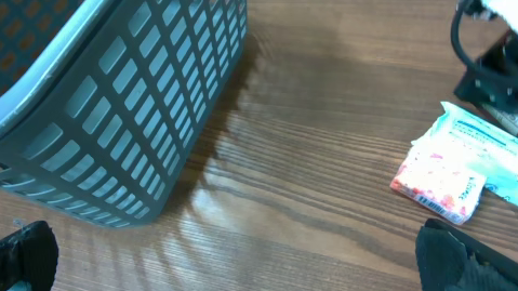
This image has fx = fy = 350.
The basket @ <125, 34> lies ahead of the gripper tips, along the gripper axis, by 16.7 cm.
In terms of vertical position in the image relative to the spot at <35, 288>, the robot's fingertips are further up.
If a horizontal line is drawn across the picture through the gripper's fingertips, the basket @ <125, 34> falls above it.
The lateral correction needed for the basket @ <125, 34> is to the left.
